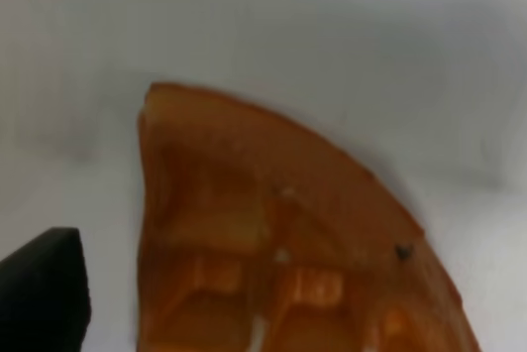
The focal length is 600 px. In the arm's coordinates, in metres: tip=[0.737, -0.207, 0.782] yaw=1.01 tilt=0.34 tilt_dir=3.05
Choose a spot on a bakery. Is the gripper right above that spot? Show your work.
Bakery: pixel (288, 244)
Going straight down, the gripper lands at: (331, 265)
Error right in the picture ≈ -0.008 m
Error up in the picture ≈ 0.005 m
Picture right, in the arm's axes = (cos(yaw), sin(yaw)) = (cos(1.01), sin(1.01)) = (0.532, 0.847)
Picture up, in the arm's axes = (-sin(yaw), cos(yaw)) = (-0.847, 0.532)
Move = error right × picture right + error up × picture up = -0.008 × (0.532, 0.847) + 0.005 × (-0.847, 0.532) = (-0.008, -0.004) m
Target = tip + move = (0.737, -0.207) + (-0.008, -0.004) = (0.729, -0.211) m
Distance to move = √((-0.008)² + (-0.004)²) = 0.009 m
Lined up (within 0.02 m)? 0.009 < 0.02, so yes
